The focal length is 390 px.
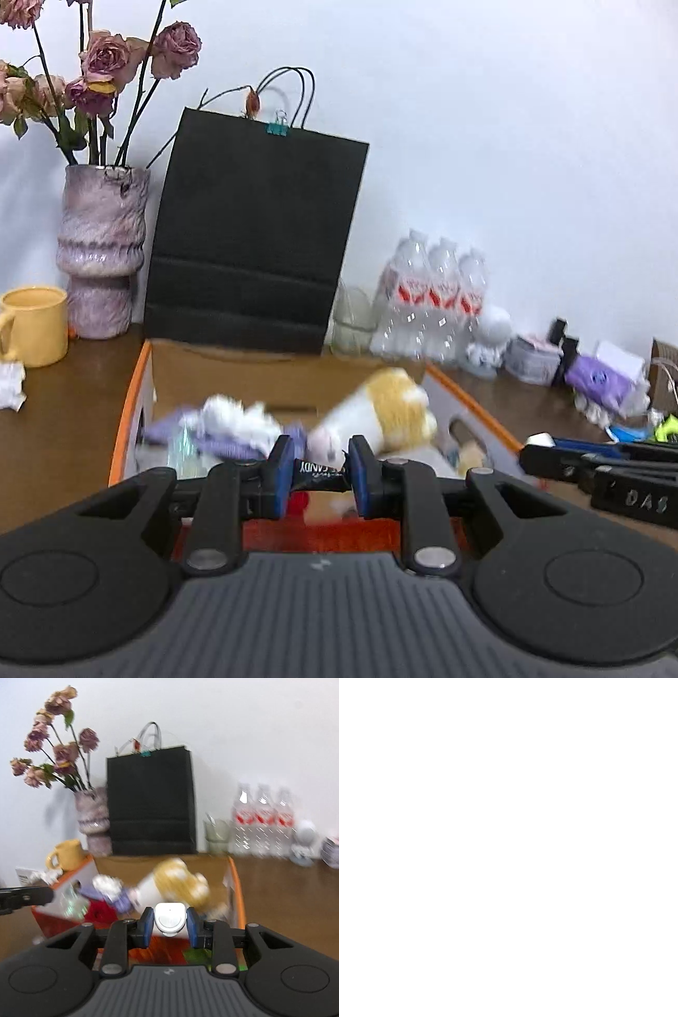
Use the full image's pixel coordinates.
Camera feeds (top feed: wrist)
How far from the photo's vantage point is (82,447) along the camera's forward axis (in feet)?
0.93

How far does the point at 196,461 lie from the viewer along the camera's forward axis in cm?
23.6

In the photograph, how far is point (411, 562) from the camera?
58mm

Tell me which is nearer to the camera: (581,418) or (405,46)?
(405,46)

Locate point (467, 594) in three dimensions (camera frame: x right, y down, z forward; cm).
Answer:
(2.1, 4.0, 5.0)

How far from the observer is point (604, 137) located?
2.202 ft

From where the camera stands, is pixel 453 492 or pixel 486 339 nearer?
pixel 453 492

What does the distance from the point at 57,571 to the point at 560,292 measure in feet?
3.10

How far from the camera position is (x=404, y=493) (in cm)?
8.6

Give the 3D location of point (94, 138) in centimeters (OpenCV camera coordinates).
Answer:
(-30.2, -25.5, 36.9)

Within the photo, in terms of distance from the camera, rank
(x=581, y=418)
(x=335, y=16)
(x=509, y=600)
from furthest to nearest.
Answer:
1. (x=581, y=418)
2. (x=335, y=16)
3. (x=509, y=600)

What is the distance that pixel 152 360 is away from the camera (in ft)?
1.19

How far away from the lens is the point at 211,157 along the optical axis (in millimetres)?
441

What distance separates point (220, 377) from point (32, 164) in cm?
50.3

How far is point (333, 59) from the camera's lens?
1.676 feet

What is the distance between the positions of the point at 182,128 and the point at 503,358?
2.480ft

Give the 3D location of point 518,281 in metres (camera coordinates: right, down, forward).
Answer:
(0.378, -0.122, 0.753)

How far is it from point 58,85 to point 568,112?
0.93 m

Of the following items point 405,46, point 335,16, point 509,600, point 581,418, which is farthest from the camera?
point 581,418

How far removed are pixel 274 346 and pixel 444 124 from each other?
0.48 meters

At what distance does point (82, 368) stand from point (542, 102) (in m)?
0.93

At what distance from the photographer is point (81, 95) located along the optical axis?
28.3 cm

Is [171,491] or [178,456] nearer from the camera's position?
[171,491]
